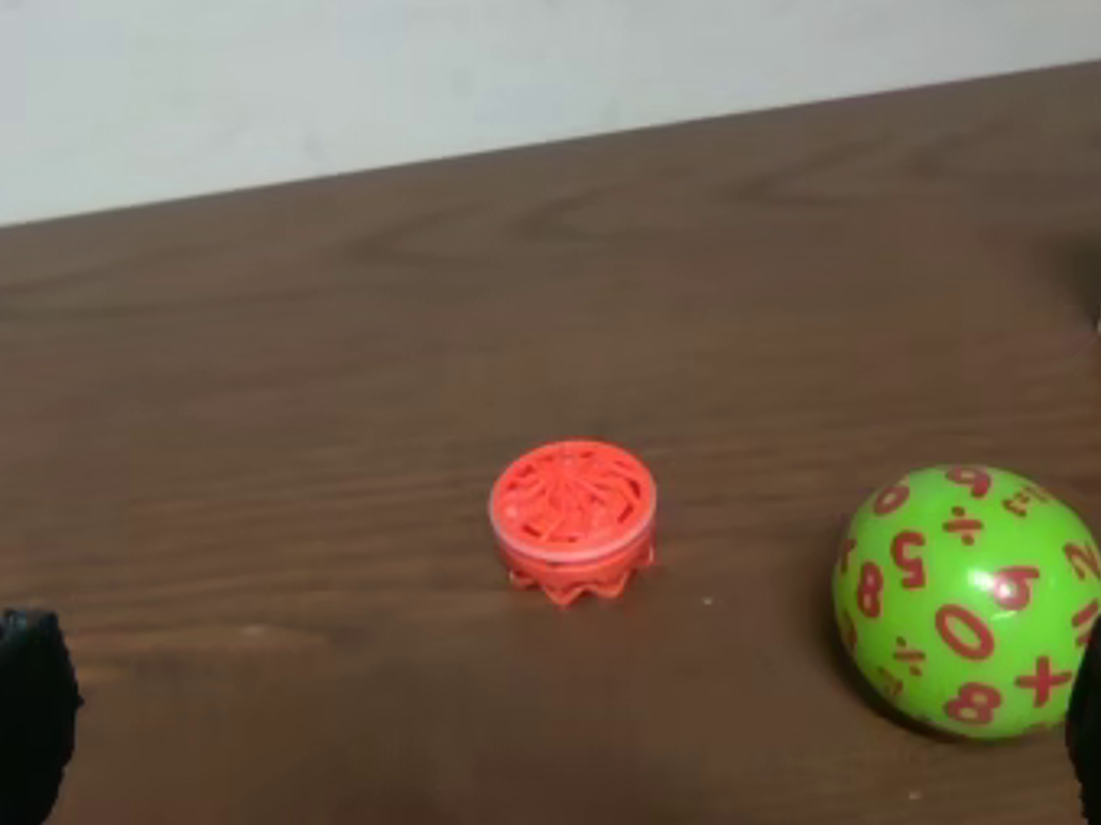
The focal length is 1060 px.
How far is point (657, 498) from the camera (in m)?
0.354
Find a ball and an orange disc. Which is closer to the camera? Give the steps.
Ball: pixel (975, 589), depth ≈ 23.5 cm
Orange disc: pixel (569, 501), depth ≈ 32.2 cm
Compare the depths: 23.5 < 32.2
Answer: ball
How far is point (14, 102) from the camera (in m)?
0.561
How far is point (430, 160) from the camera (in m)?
0.607
